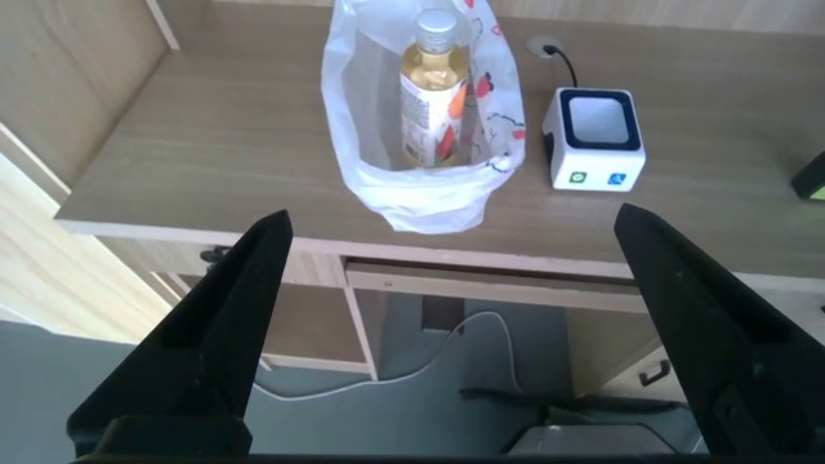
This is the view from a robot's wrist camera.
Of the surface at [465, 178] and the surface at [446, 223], the surface at [465, 178] is higher.
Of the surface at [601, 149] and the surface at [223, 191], the surface at [223, 191] is lower.
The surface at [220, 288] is 0.29 m above the work surface.
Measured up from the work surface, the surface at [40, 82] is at 0.08 m.
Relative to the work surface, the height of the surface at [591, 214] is 0.00 m.
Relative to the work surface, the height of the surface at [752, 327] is 0.30 m.
